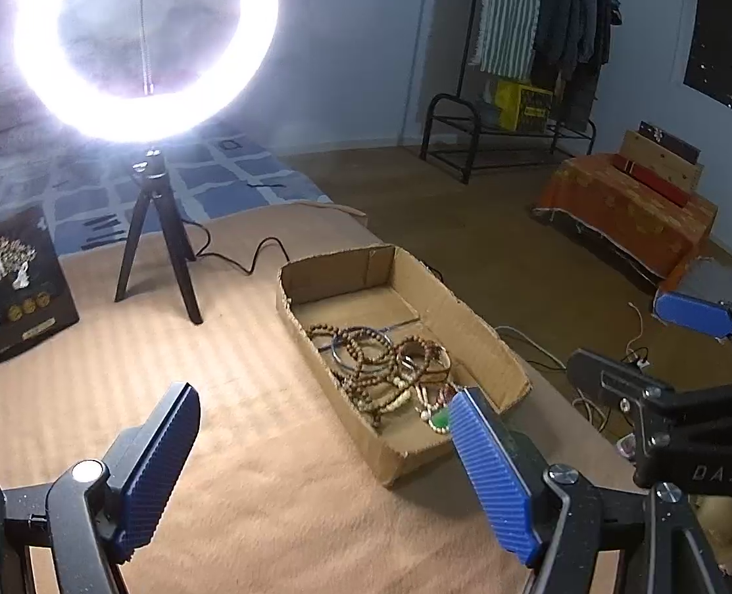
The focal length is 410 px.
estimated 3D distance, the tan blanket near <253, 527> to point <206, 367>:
18.4 cm.
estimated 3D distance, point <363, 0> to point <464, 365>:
188.2 cm.
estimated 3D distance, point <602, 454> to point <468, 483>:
17.7 cm.
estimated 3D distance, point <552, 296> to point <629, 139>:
99.9 cm.
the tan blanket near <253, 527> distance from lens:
27.8 cm.
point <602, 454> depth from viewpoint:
37.8 cm.
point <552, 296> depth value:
122.1 cm.
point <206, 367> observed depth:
40.0 cm.
